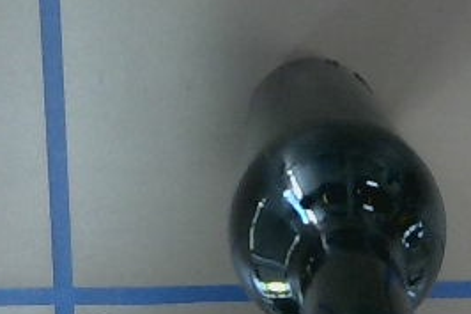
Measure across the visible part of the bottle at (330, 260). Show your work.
Real size: about 6.8 cm
Endpoints: (232, 257), (439, 265)
Size in pixels = sqrt((439 - 232)^2 + (265 - 257)^2) = 207 px
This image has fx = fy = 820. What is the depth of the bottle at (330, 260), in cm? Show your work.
Depth = focal length * real size / size in pixels = 820 * 6.8 / 207 = 26.9 cm
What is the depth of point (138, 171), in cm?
42.1
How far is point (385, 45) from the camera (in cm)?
41.4
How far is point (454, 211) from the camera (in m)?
0.431
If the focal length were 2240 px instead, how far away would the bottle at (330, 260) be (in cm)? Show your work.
Depth = focal length * real size / size in pixels = 2240 * 6.8 / 207 = 73.6 cm
